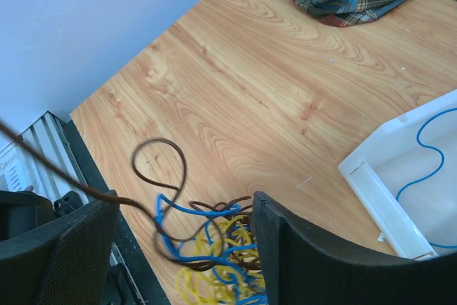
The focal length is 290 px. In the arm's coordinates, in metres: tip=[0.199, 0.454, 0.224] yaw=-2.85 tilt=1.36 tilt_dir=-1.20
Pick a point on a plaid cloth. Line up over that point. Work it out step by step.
Plaid cloth: at (336, 13)
Going straight down, the gripper lands at: (259, 259)
Gap right in the picture ≈ 0.141 m
Gap up in the picture ≈ 0.315 m
Picture right, in the arm's axes = (cos(yaw), sin(yaw)) = (cos(-2.85), sin(-2.85)) = (-0.958, -0.287)
Picture up, in the arm's axes = (-sin(yaw), cos(yaw)) = (0.287, -0.958)
Move = gap right · picture right + gap up · picture up = 0.141 · (-0.958, -0.287) + 0.315 · (0.287, -0.958) = (-0.045, -0.342) m
Target = tip + move = (0.199, 0.454) + (-0.045, -0.342) = (0.154, 0.112) m
Length of the move = √((-0.045)² + (-0.342)²) = 0.345 m
Lined up before moving (within 0.02 m)? 0.345 ≥ 0.02, so no
